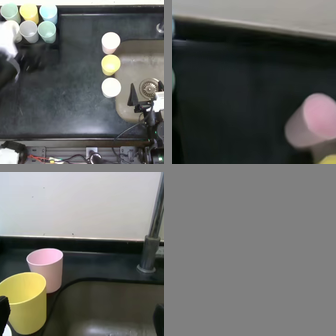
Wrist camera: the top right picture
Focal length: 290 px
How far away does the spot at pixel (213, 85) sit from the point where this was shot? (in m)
0.519 m.
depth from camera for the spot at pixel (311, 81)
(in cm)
63.2 cm.
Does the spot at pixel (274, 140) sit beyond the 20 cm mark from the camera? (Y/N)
Y.
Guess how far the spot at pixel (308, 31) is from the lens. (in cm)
60.7 cm.
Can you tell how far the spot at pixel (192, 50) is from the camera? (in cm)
54.0 cm.
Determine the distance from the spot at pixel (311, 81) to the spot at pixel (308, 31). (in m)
0.108 m.
